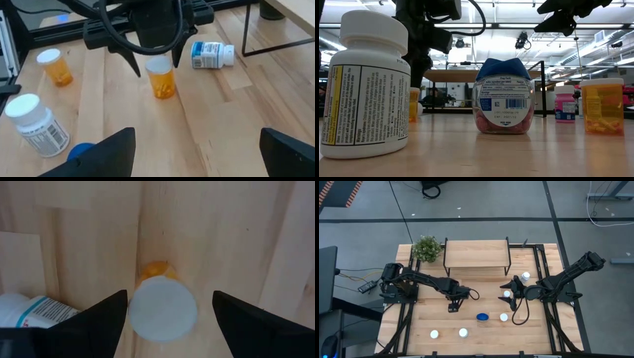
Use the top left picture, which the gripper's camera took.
the white bottle at (212, 56) depth along approach from the gripper tips (millimetres) = 348
the white bottle at (212, 56) left-right offset from the fingertips (millimetres) = right 53
